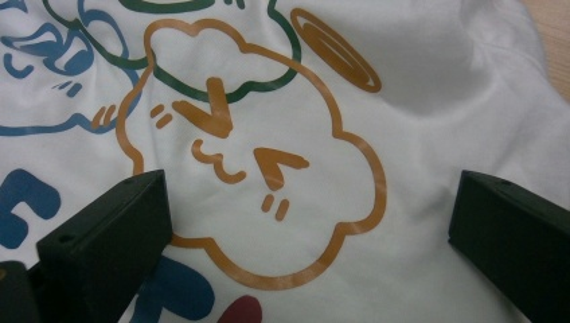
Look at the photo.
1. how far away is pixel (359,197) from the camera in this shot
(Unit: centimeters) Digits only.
10.0
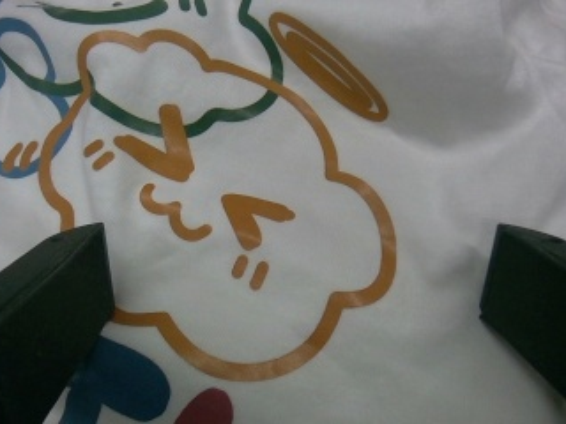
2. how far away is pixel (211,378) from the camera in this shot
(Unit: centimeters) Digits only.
7.9
